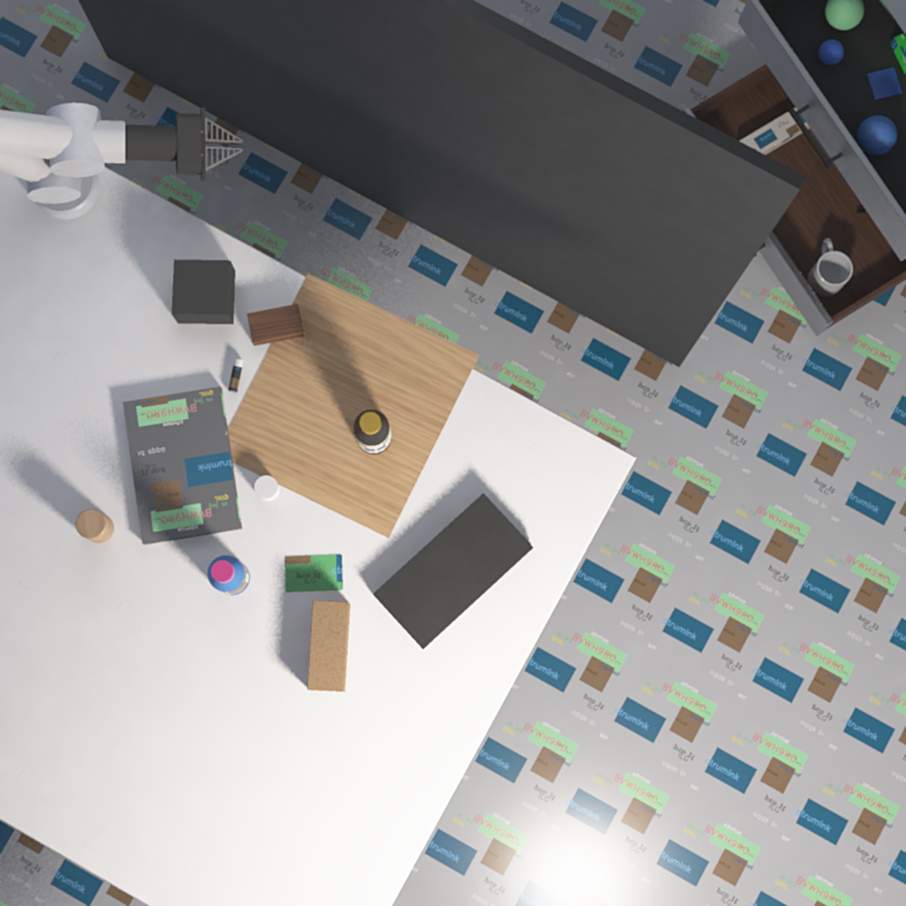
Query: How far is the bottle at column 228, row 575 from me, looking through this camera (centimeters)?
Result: Around 237 centimetres
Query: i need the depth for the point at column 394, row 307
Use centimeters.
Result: Around 336 centimetres
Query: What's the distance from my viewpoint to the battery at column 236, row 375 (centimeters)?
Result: Around 252 centimetres
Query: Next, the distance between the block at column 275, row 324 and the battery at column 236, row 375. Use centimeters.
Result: Around 10 centimetres
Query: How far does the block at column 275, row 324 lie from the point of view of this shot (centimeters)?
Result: Around 252 centimetres
